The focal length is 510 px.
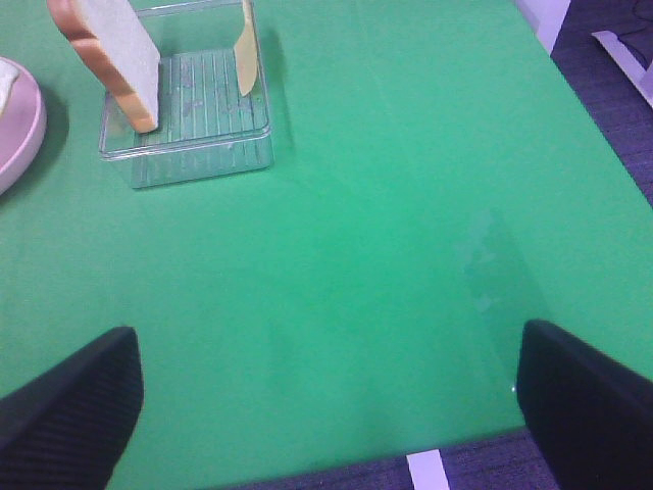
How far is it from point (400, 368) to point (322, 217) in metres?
0.131

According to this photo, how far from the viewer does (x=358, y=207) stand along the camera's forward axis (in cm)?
40.4

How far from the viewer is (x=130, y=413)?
113 mm

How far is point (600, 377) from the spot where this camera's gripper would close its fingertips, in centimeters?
5.7

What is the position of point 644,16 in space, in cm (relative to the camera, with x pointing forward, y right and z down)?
(177.3, 109.4, -72.5)

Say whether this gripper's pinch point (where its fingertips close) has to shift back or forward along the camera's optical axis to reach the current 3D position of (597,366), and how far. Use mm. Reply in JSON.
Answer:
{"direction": "back", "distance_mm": 25}

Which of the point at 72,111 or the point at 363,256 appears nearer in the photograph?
the point at 363,256

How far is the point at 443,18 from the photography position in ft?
1.766

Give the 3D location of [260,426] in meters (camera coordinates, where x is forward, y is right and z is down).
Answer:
(0.312, -0.040, 0.121)

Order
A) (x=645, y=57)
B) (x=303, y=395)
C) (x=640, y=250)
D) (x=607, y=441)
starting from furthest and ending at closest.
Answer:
(x=645, y=57), (x=640, y=250), (x=303, y=395), (x=607, y=441)

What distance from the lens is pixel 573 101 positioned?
0.458 m

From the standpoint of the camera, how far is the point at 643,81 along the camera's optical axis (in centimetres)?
154.0

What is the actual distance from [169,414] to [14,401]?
255 millimetres

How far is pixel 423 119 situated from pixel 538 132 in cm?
9.7

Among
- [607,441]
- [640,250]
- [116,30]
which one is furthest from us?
[116,30]

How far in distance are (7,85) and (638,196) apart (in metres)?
0.552

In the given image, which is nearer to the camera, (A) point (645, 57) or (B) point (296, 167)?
(B) point (296, 167)

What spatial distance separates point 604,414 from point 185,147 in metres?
0.358

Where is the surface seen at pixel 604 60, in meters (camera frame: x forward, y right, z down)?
(1.650, 0.889, -0.533)

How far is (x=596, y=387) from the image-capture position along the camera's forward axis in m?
0.092

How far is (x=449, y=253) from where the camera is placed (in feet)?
1.231

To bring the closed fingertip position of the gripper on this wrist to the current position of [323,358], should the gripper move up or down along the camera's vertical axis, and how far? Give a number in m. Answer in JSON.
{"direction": "down", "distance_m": 0.055}

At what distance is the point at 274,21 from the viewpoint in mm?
552

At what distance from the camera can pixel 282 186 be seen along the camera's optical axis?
16.53 inches

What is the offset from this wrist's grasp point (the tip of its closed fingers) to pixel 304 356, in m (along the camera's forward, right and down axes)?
(0.215, -0.015, 0.054)

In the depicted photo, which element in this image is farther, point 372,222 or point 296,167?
point 296,167

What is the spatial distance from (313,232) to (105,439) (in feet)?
0.967
